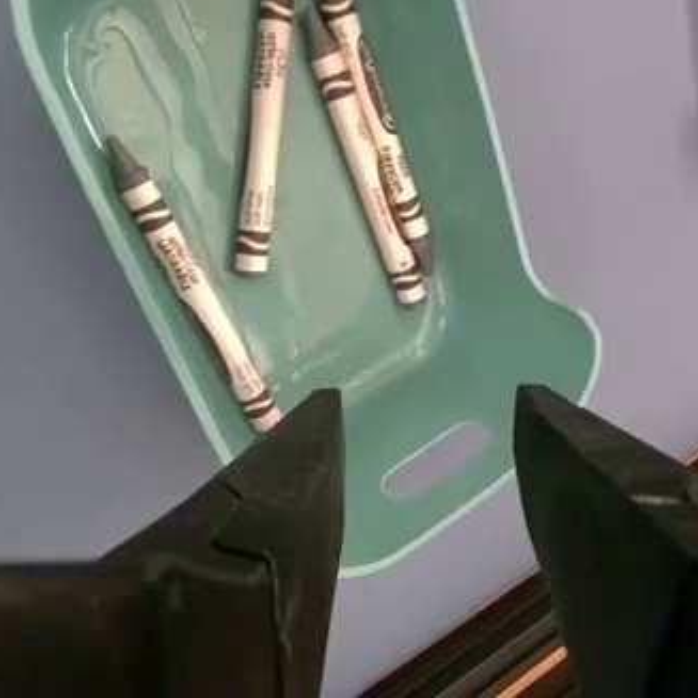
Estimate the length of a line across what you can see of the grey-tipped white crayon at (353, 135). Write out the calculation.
Real size ≈ 9.0 cm
Edge pixels: (310, 13), (415, 305)
Size in the image = sqrt((415 - 310)^2 + (305 - 13)^2) = 310 px
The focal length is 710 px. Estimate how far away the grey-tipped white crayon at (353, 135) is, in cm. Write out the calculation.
Depth = focal length * real size / size in the image = 710 * 9.0 / 310 = 20.6 cm
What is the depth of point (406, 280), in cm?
22.0
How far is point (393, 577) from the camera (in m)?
0.25
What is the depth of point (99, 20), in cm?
16.6
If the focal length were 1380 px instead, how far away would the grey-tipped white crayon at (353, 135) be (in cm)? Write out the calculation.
Depth = focal length * real size / size in the image = 1380 * 9.0 / 310 = 40.1 cm
